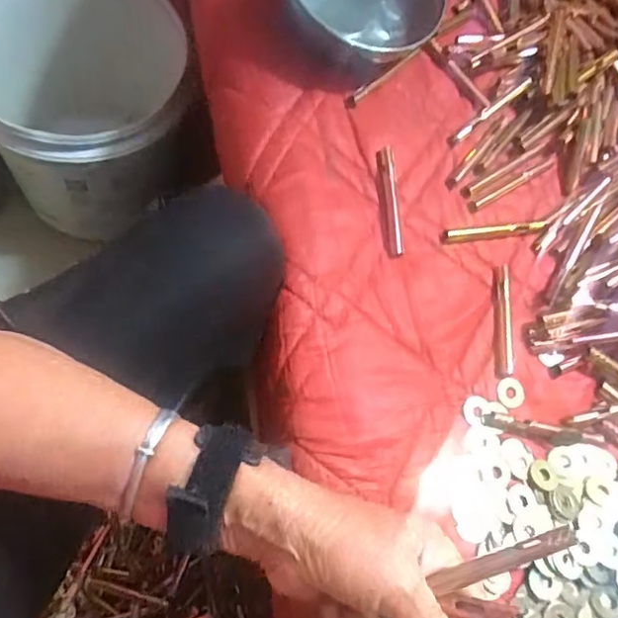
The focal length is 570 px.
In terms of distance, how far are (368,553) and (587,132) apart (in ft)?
1.324

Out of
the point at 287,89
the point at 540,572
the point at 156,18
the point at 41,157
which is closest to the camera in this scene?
the point at 540,572

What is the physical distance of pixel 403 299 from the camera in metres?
0.425

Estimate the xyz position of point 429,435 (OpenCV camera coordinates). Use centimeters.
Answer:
(8.3, 8.8, 39.8)

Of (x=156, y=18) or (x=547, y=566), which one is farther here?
(x=156, y=18)

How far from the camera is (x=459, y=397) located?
0.414 metres

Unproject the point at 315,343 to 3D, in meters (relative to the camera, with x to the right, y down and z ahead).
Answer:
(0.005, 0.024, 0.398)

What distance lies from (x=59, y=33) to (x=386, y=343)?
0.671 meters

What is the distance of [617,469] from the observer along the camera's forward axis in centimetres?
41.6

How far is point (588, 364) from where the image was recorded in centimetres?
43.8

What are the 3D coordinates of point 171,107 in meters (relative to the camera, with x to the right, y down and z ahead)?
(-0.155, -0.226, 0.638)

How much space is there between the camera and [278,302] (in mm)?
406

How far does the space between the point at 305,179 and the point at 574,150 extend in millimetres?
237

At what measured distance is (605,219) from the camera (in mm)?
488

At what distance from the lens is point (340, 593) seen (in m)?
0.263

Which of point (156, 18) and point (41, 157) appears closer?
point (41, 157)

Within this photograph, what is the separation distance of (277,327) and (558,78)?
329mm

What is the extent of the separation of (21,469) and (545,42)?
524mm

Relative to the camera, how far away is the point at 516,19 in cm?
51.0

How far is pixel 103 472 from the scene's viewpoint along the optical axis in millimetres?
281

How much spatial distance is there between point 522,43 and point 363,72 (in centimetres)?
15.4

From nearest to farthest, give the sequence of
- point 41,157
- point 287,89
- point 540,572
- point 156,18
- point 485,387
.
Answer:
point 540,572 → point 485,387 → point 287,89 → point 41,157 → point 156,18

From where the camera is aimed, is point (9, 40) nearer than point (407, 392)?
No
